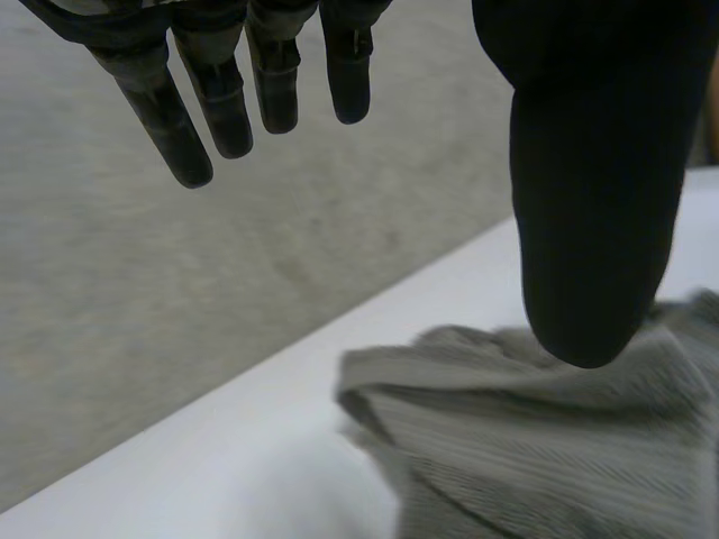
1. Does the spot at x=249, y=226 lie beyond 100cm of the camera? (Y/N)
N
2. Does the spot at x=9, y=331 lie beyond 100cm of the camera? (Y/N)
N
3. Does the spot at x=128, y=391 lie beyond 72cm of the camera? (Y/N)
N
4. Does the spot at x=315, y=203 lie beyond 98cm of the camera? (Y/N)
N
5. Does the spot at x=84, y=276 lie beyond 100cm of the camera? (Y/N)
N
